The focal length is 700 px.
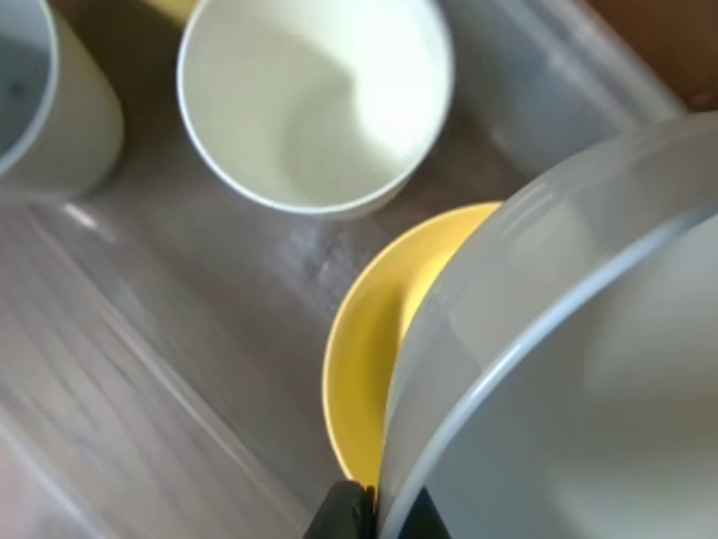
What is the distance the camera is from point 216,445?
28.2cm

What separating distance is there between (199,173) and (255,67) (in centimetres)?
6.7

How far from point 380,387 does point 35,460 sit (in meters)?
0.15

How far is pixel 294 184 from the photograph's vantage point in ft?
0.90

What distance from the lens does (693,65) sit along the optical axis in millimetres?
278

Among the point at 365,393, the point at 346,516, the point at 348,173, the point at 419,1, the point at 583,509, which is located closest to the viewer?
the point at 346,516

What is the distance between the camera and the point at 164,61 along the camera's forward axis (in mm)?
287

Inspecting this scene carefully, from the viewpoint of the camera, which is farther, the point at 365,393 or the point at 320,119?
the point at 320,119

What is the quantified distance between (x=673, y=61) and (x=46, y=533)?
0.32 metres

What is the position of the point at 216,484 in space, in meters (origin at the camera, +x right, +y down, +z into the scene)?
(-0.057, 0.087, 0.282)

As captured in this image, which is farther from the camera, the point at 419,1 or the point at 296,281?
the point at 296,281

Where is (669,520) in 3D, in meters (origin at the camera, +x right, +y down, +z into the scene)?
(0.054, 0.044, 0.119)

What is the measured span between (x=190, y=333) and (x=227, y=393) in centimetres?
2.8

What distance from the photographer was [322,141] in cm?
27.8

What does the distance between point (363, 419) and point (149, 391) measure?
0.328 ft

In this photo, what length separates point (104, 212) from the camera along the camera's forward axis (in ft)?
0.94

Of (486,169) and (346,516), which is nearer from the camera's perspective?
(346,516)

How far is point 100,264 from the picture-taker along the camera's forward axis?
28.6 cm

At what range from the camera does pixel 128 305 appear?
285mm

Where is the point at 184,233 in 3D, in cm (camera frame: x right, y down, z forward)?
(-7.0, -1.4, 28.5)

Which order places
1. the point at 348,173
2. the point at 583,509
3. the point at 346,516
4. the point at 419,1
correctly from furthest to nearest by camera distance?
1. the point at 348,173
2. the point at 419,1
3. the point at 583,509
4. the point at 346,516

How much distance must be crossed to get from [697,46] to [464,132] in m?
0.10

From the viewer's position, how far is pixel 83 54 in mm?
231
